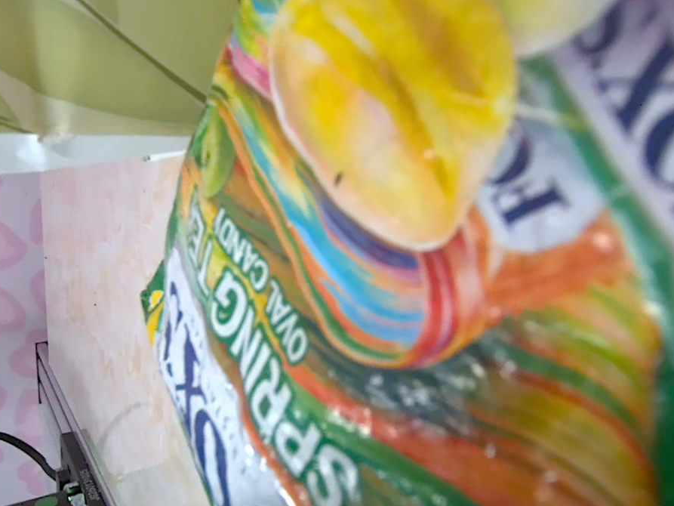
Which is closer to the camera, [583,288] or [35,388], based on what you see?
[583,288]

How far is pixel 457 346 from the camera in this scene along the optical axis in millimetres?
60

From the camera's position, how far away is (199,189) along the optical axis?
0.10 meters

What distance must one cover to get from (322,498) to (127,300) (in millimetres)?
237

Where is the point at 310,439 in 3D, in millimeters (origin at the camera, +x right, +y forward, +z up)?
(-4, 71, -25)

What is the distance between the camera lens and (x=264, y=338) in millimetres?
82

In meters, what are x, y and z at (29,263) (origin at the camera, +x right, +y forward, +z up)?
(-0.380, 0.615, -0.015)

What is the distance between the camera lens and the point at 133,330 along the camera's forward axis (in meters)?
0.27

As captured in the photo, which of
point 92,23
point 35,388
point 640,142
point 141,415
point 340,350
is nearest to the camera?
point 640,142

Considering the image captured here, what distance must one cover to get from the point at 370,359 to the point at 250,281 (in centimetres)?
2.8

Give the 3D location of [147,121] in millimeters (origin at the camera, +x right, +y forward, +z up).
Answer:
(-52, 142, 33)

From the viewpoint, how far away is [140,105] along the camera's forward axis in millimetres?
140

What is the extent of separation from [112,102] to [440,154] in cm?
10.7

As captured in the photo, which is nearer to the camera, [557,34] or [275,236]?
[557,34]

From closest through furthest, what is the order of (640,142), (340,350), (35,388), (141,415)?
(640,142) → (340,350) → (141,415) → (35,388)

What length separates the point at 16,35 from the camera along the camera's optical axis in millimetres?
123

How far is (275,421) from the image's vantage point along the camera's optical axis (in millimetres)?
77

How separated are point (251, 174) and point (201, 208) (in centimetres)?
1.7

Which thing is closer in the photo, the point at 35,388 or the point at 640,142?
the point at 640,142

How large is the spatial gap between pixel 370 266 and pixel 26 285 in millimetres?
673

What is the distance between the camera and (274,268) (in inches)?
3.24

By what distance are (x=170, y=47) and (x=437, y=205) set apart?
109mm

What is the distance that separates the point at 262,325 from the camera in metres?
0.08
